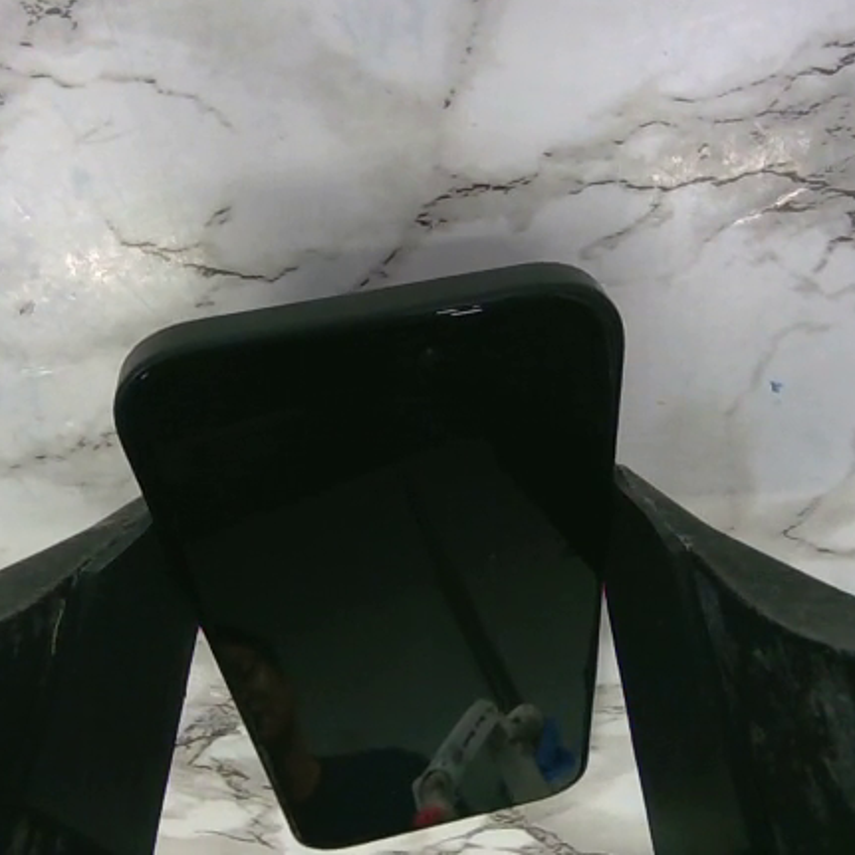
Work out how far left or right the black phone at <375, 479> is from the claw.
left 0.4 centimetres

